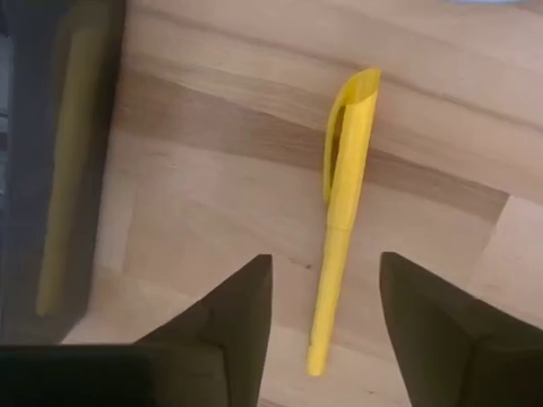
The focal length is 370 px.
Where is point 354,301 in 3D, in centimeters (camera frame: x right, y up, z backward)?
(3.9, -4.6, -16.9)

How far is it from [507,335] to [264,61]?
0.129m

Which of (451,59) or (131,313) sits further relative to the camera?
(131,313)

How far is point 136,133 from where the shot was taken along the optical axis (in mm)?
163

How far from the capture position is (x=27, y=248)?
0.501 ft

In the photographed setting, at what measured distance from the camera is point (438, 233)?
0.523 feet

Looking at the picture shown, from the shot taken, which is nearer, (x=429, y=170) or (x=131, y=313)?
(x=429, y=170)

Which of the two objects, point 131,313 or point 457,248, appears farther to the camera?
point 131,313

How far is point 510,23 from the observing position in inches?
5.36

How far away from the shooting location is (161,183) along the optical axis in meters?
0.167

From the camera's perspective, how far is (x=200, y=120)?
15.8cm

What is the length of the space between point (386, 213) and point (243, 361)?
10.9cm

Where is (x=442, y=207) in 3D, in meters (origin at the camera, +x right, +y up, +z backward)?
(0.075, -0.002, -0.156)

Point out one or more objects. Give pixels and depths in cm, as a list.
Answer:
- yellow marker [343,215]: 15.0 cm

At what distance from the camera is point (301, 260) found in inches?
6.61

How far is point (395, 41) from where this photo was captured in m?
0.143

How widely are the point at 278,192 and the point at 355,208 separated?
34mm
